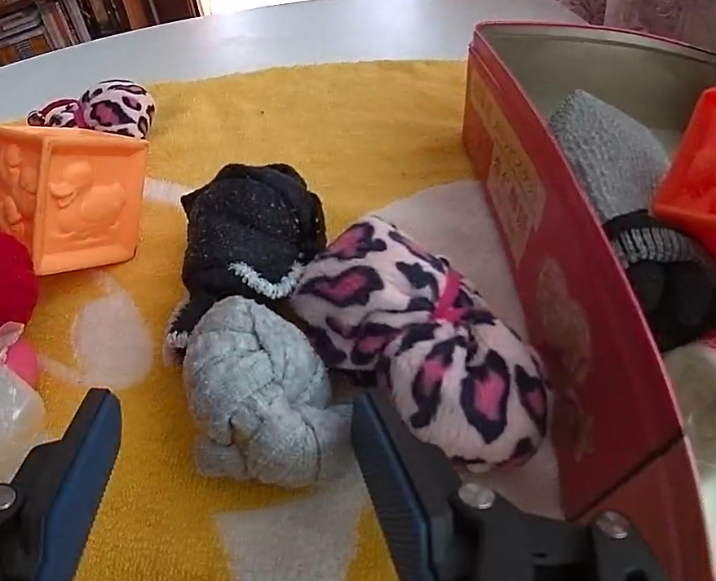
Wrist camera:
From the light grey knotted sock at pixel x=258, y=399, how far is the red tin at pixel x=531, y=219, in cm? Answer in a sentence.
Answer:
Between the light grey knotted sock at pixel x=258, y=399 and the red tin at pixel x=531, y=219, the distance is 10.7 centimetres.
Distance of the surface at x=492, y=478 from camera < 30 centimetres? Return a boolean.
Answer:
True
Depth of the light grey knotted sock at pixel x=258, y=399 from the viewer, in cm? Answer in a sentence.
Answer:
In this image, the depth of the light grey knotted sock at pixel x=258, y=399 is roughly 11.8 centimetres.
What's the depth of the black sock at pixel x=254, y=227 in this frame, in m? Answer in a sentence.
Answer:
The depth of the black sock at pixel x=254, y=227 is 0.153 metres.
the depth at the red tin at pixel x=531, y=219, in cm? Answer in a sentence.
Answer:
The red tin at pixel x=531, y=219 is at a depth of 16.3 centimetres.
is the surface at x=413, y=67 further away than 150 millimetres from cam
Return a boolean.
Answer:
True
